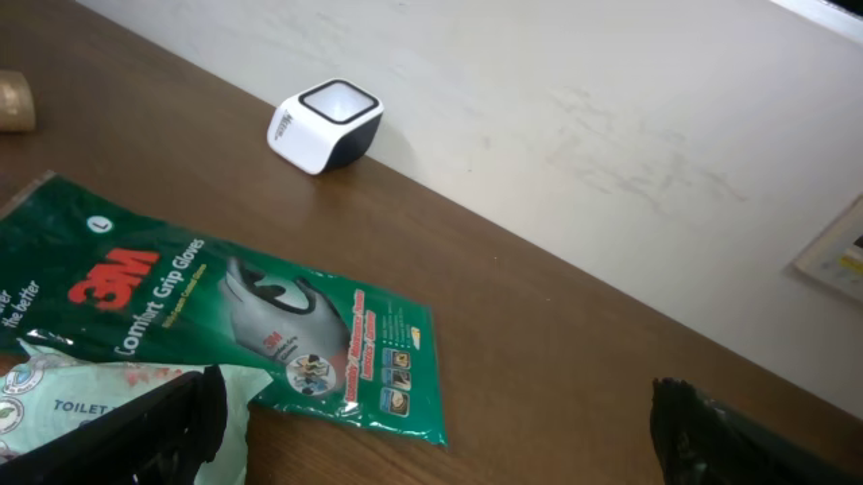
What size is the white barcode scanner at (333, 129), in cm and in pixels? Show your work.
Real size ≈ 12.2 cm
Endpoints: (283, 102), (367, 148)
Apparent size = √((367 - 283)² + (148 - 102)²) = 96 px
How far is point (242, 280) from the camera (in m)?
0.314
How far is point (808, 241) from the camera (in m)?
0.557
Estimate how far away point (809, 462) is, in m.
0.061
